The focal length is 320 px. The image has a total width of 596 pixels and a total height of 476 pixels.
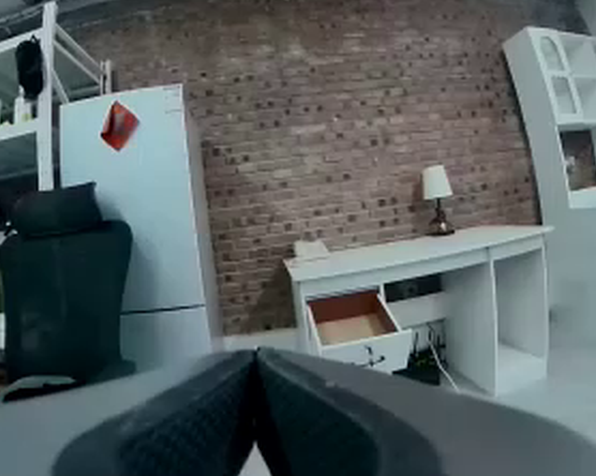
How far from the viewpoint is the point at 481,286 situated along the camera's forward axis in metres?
1.412

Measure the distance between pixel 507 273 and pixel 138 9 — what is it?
2.650 m

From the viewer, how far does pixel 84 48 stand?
152.8cm

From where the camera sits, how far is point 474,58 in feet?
6.090

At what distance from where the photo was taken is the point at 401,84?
180.0cm

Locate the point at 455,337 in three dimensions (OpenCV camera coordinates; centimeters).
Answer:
(85.0, 54.6, 168.4)

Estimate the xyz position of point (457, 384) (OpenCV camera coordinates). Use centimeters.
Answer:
(82.6, 76.4, 157.2)

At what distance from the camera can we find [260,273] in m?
1.755

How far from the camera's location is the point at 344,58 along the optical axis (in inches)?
68.71

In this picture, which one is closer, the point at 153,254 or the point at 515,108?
the point at 153,254

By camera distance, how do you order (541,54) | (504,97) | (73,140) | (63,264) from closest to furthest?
1. (63,264)
2. (73,140)
3. (541,54)
4. (504,97)

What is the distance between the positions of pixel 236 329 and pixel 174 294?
0.721 meters

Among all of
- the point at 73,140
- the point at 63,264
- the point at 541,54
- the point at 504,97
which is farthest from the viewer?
the point at 504,97

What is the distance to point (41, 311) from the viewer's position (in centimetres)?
83.9

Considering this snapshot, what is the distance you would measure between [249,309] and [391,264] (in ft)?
2.810

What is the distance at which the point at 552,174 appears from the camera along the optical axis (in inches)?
68.46

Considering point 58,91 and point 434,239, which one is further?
point 434,239

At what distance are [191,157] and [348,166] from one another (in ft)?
3.004

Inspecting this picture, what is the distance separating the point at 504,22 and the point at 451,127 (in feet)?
3.419

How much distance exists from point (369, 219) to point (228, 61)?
1222mm

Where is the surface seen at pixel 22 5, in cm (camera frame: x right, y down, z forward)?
(-174.3, -145.8, 129.7)

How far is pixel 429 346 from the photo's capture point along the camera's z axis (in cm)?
181.5

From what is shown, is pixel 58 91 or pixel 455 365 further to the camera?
pixel 455 365
